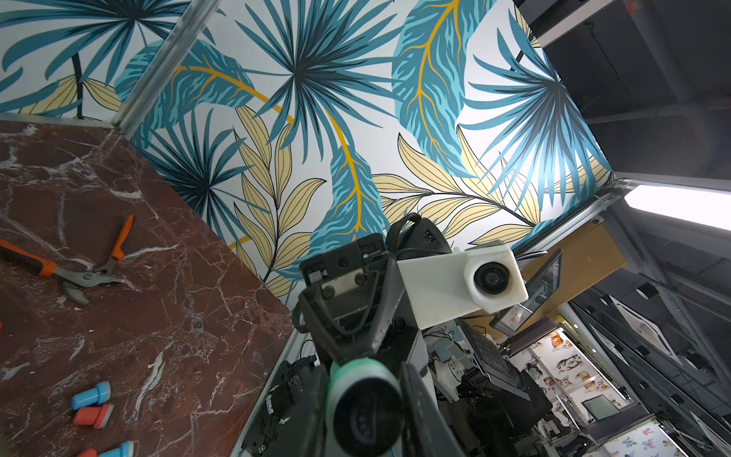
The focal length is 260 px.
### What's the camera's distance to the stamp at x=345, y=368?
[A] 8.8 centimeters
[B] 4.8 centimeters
A

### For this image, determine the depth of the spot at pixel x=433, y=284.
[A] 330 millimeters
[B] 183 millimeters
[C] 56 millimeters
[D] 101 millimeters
B

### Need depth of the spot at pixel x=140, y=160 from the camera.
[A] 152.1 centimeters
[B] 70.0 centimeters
B

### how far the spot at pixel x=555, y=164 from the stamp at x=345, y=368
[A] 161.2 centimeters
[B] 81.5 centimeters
B

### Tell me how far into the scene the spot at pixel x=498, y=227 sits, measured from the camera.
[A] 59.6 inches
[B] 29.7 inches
B

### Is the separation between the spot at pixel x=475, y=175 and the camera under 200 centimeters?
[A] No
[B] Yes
B

